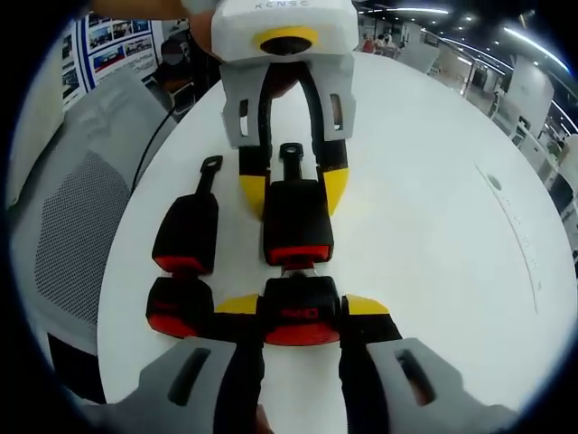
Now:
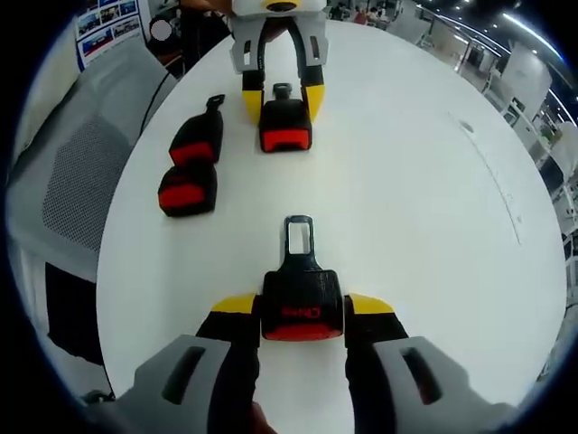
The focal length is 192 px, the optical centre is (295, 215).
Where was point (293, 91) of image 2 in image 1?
[305, 159]
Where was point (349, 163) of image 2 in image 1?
[374, 275]
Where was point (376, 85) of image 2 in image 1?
[401, 139]
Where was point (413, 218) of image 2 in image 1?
[437, 334]
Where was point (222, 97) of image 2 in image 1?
[220, 160]
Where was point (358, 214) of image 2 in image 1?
hidden
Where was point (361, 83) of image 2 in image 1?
[385, 138]
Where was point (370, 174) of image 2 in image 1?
[398, 288]
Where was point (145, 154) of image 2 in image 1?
[134, 228]
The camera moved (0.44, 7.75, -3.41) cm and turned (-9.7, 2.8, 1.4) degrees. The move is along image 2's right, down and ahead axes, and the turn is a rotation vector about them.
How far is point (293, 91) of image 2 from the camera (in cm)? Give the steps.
Match in image 1: (305, 159)
Lens distortion: too large to triangulate
Depth by eye ≈ 24.9 cm
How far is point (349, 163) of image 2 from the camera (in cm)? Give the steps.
Match in image 1: (374, 275)
Lens distortion: too large to triangulate
Depth by eye ≈ 18.9 cm
